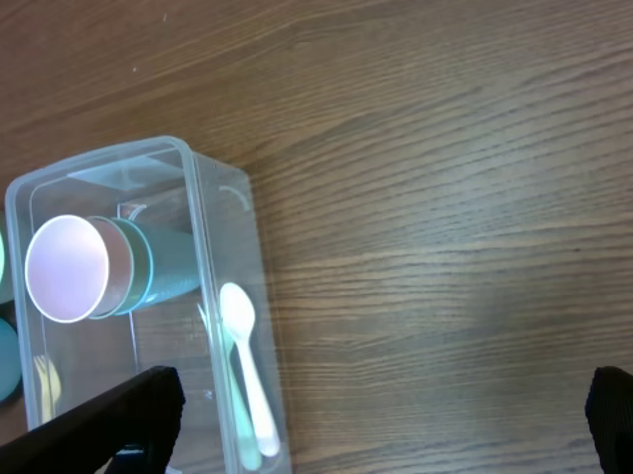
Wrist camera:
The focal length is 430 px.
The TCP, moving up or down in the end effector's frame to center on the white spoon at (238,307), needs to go 15.7 cm down.
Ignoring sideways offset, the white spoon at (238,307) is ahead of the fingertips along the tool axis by 26.4 cm.
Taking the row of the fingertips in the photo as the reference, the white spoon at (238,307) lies above it.
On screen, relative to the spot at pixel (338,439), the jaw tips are higher.
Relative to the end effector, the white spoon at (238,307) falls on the left.
